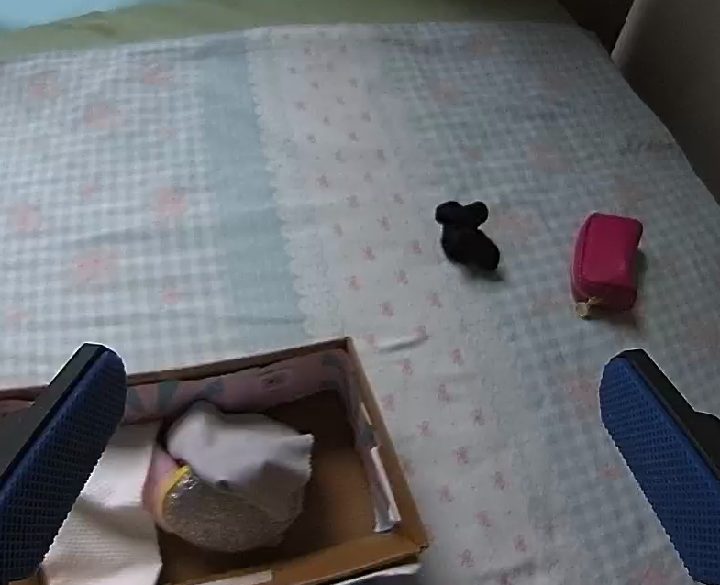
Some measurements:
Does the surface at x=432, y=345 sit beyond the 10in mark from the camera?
yes

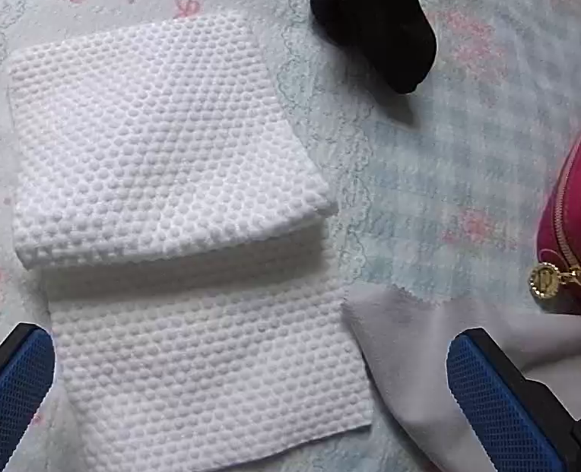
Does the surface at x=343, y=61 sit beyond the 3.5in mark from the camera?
yes

